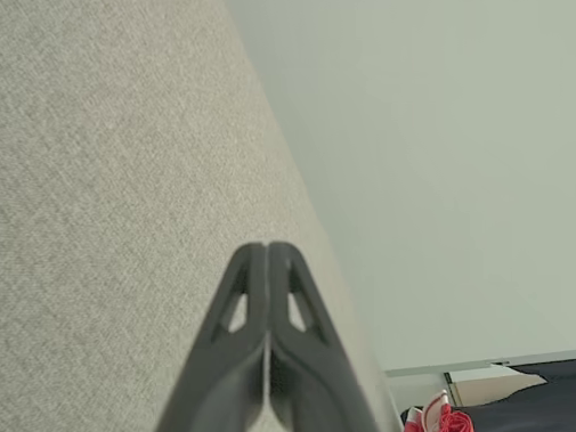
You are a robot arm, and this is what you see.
the spot at [99, 385] observed depth ... 7.3 in.
real distance the spot at [30, 15] to the spot at [99, 385] ... 5.1 in.
the spot at [367, 250] depth estimate ... 36.7 in.
depth of the spot at [422, 300] ... 38.9 in.
farther one between the spot at [30, 15] and the spot at [157, 309] ... The spot at [157, 309].
